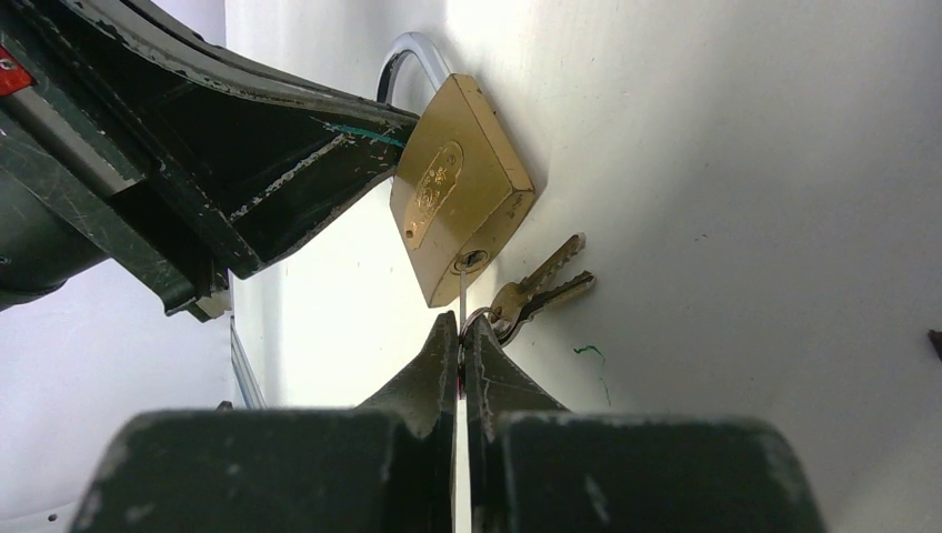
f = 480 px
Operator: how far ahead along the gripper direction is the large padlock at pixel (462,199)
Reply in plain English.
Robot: Along the tool axis, the large padlock at pixel (462,199) sits beyond the tool tip by 2.8 cm.
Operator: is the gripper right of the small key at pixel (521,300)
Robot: no
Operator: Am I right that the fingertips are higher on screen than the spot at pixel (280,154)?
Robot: No.
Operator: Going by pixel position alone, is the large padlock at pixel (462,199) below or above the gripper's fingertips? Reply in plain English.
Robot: The large padlock at pixel (462,199) appears above the gripper's fingertips in the photo.
